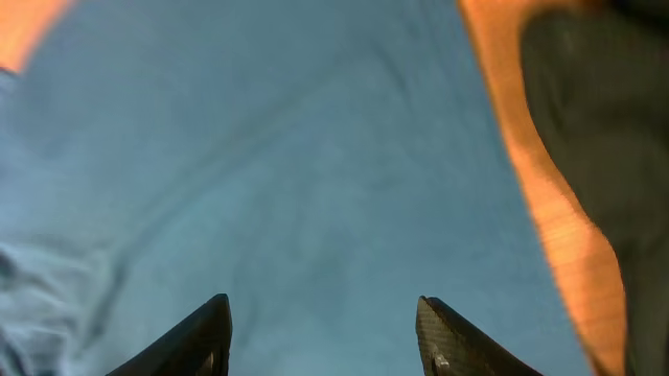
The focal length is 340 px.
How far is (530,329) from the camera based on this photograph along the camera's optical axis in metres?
0.237

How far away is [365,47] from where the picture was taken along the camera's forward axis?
0.230 m

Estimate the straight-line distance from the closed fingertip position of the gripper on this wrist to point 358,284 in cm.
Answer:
19.0

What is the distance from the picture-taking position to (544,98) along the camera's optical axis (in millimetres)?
187

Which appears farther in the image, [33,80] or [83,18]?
[33,80]

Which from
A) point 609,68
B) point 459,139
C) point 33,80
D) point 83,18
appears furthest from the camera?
point 33,80

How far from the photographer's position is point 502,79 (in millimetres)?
206

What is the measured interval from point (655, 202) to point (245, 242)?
28.7 centimetres

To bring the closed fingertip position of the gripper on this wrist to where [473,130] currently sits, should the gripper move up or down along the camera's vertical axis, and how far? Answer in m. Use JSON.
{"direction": "up", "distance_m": 0.072}

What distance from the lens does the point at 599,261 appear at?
0.695 ft

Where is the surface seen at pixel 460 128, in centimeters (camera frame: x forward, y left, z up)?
(22.1, -8.4, 3.8)

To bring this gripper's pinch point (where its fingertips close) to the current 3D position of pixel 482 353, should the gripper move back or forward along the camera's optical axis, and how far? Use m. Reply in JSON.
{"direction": "back", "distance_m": 0.033}

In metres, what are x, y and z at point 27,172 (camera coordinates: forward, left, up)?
(0.402, 0.364, 0.017)

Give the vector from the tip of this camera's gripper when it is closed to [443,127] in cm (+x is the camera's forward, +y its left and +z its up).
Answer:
(13.0, -7.5, 7.4)

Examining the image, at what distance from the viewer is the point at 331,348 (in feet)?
0.996

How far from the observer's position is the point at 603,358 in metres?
0.226

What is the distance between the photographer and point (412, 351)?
0.275 metres

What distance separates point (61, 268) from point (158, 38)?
13.20 inches

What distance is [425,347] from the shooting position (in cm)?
8.8

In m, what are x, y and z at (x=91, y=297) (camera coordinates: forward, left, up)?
(0.419, 0.299, -0.138)

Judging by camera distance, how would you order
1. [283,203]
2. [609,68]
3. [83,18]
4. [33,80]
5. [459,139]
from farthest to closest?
[33,80] → [83,18] → [283,203] → [459,139] → [609,68]

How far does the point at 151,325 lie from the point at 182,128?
0.242 m

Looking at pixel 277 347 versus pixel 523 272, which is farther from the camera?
pixel 277 347

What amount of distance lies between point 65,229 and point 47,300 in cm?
13.6

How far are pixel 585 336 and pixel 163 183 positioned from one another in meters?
0.364

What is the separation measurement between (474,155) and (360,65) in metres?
0.098

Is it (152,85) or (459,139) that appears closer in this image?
(459,139)
